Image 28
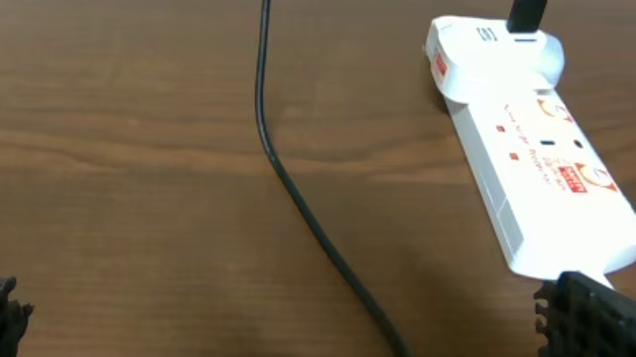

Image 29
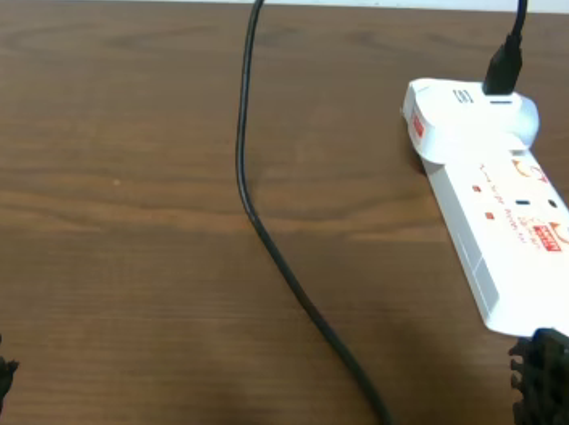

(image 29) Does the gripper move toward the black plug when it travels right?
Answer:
Yes.
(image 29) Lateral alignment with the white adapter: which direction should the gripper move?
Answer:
Right.
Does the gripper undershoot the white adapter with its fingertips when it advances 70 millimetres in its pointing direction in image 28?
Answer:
Yes.
